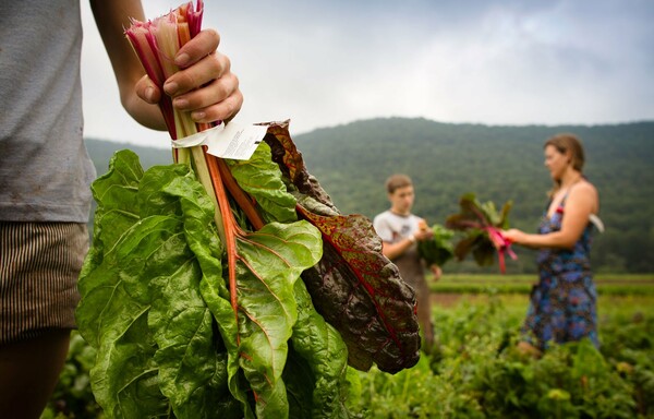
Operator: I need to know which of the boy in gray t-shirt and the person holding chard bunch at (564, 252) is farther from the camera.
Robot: boy in gray t-shirt
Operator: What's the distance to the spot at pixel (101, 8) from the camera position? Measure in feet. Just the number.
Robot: 6.4
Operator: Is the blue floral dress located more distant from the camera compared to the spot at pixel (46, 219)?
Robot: Yes
